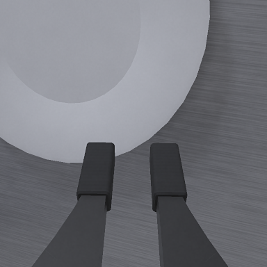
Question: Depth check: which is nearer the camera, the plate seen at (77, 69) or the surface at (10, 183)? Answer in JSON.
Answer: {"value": "plate seen at (77, 69)"}

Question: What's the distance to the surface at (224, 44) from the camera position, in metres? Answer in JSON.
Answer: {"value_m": 0.149}

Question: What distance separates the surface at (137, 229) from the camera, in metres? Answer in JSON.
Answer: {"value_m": 0.200}

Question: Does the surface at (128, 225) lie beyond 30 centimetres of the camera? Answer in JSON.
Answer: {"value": false}

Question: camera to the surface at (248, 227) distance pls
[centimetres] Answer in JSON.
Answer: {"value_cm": 18.0}

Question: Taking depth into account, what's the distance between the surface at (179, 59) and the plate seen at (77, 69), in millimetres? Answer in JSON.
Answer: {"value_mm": 62}

